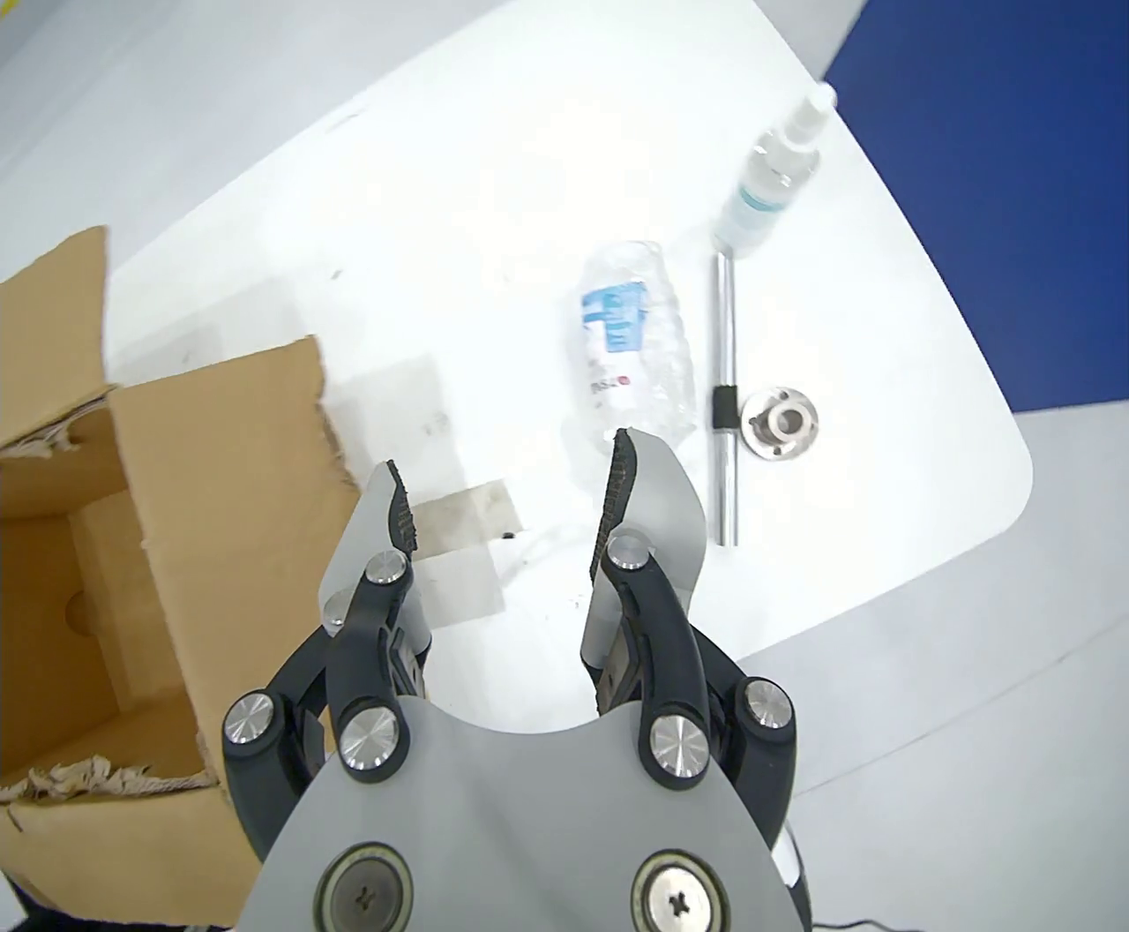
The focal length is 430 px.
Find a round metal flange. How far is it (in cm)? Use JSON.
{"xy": [778, 418], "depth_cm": 31.4}
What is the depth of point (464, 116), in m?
0.368
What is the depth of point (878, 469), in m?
0.321
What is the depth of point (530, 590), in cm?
35.9
